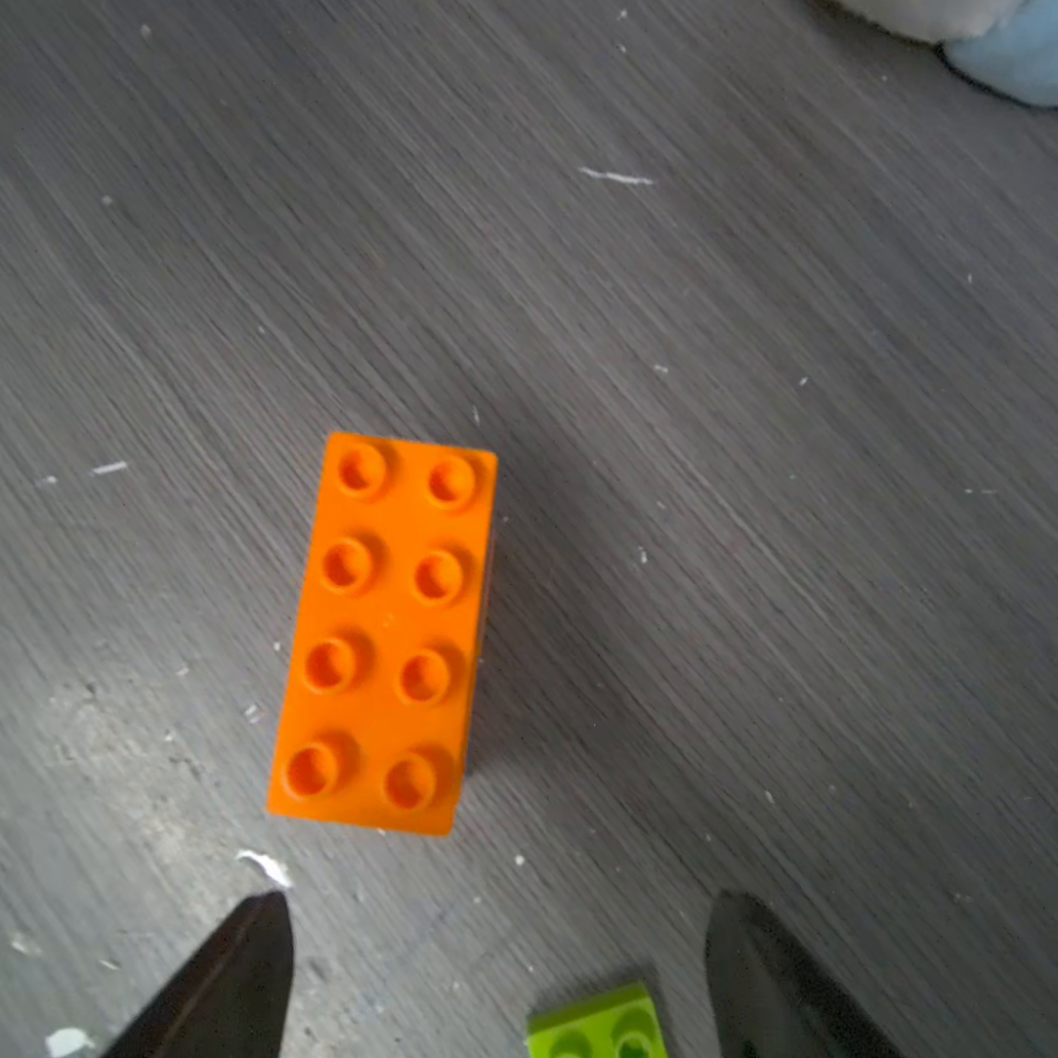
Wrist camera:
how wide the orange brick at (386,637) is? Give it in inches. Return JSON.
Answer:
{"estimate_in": 1.2}
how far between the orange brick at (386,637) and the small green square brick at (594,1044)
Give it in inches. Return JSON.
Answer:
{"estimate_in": 4.3}
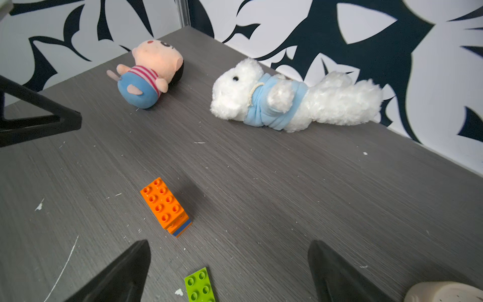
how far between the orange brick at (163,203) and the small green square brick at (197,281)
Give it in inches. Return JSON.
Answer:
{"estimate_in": 4.3}
